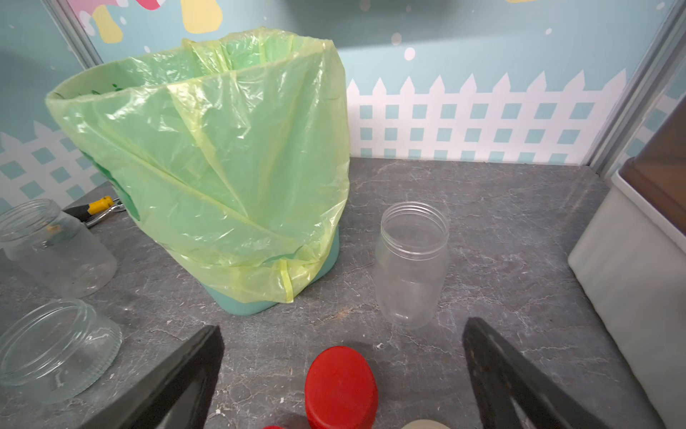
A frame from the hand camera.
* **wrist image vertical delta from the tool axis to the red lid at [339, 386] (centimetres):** 15 down
